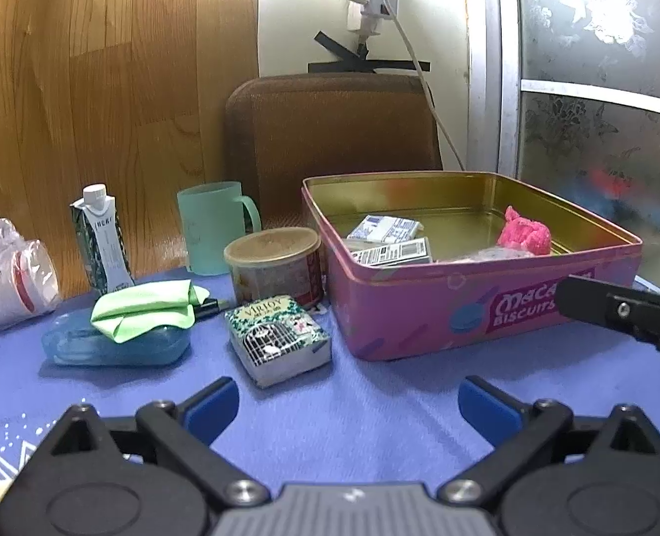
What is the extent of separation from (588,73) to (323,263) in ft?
1.779

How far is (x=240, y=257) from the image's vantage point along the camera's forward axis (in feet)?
0.982

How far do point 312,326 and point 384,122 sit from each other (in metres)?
0.408

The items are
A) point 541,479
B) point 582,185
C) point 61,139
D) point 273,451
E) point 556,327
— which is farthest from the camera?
point 582,185

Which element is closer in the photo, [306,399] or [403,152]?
[306,399]

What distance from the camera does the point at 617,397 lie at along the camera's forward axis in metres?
0.184

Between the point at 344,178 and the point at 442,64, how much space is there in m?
0.324

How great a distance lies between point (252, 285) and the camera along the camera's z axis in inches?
11.67

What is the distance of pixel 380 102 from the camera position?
0.527 metres

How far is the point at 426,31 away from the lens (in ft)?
1.794

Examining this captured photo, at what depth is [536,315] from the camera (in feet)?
0.838

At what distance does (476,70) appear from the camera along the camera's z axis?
59.5 cm

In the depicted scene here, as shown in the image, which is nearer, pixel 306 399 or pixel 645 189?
pixel 306 399

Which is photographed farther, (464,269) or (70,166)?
(70,166)

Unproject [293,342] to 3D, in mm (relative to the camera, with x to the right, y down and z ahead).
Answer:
(-24, 47, 232)

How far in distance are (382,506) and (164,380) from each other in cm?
23.0

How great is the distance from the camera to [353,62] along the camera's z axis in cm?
50.9

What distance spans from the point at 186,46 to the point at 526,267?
47.2 cm

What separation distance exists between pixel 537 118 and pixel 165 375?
0.686m

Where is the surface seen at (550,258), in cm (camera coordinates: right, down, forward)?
(15.7, -0.9, 23.2)

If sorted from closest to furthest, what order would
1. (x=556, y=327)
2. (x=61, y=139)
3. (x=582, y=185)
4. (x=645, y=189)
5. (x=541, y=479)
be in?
1. (x=541, y=479)
2. (x=556, y=327)
3. (x=61, y=139)
4. (x=645, y=189)
5. (x=582, y=185)

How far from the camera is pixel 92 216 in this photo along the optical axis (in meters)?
0.338

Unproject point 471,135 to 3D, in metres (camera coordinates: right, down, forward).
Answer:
(0.273, -0.266, 0.658)
